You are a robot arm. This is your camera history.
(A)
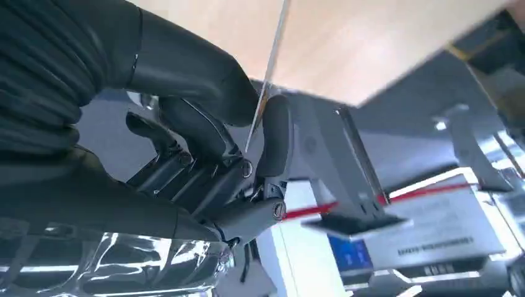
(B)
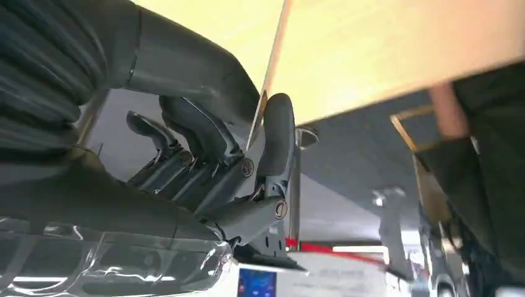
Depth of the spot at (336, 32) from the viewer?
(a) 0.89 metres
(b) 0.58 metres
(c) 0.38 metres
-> c
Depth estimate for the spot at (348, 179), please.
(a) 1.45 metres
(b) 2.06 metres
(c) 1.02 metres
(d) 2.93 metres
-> d
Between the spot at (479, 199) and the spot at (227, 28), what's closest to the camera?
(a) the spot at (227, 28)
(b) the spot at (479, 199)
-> a
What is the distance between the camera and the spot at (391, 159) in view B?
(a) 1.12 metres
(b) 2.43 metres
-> b
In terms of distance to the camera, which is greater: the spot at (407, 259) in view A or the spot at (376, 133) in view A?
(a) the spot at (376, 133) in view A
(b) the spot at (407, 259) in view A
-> b
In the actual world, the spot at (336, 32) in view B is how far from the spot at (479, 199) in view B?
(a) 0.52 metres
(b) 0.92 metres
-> a
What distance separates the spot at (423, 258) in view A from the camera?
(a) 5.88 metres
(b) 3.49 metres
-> a
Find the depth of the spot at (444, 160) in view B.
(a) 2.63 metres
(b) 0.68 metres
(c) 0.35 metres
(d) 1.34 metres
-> b
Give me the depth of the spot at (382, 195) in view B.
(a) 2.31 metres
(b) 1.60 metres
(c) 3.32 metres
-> c
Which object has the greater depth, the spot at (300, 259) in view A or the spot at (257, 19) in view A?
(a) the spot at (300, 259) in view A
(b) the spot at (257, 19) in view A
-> a
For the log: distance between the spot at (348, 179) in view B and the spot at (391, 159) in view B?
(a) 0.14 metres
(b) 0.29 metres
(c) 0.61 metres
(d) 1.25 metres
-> c
